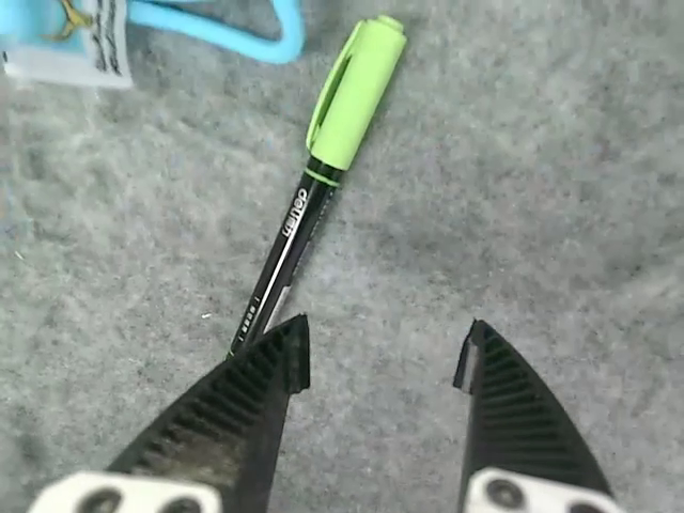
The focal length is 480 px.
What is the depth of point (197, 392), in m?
0.10
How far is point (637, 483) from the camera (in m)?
0.19
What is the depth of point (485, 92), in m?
0.14
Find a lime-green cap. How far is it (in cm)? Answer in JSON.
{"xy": [359, 77], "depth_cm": 13.0}
